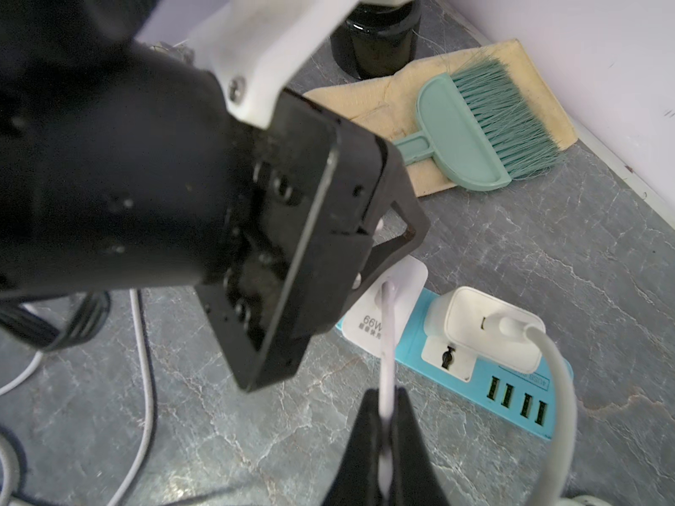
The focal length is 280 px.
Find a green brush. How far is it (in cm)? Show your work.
Location: (489, 144)
Opposite edges: (431, 78), (502, 186)
Size in pixels = sqrt((502 - 431)^2 + (186 - 78)^2) = 129 px
Actual size ≈ 12.2 cm
Depth = focal length * actual size / size in pixels = 280 * 12.2 / 129 = 26.5 cm
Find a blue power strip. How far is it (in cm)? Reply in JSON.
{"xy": [517, 396], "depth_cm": 16.8}
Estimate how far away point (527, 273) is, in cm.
22.8
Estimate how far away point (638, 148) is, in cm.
27.5
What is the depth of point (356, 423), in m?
0.08
